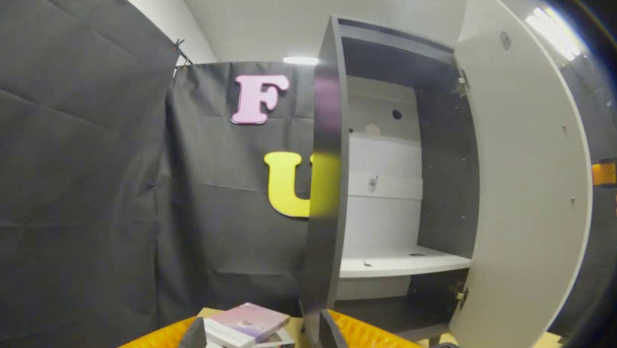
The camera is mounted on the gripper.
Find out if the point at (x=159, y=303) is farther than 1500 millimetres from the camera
No.
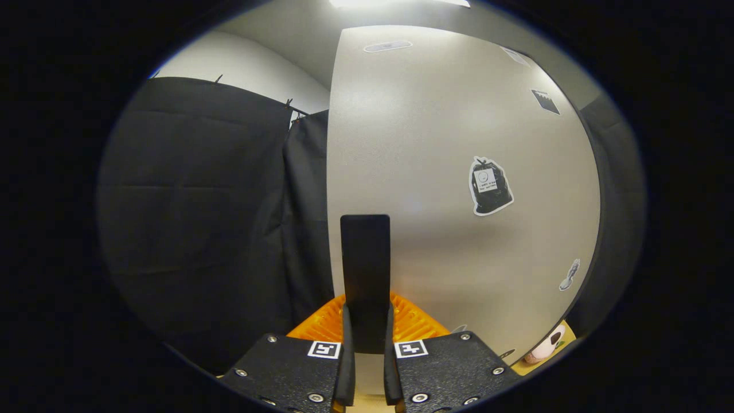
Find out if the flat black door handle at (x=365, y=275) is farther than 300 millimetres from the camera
No.
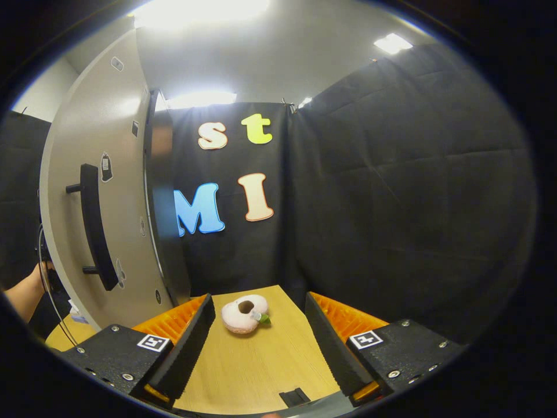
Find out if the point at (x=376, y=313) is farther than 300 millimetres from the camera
Yes.
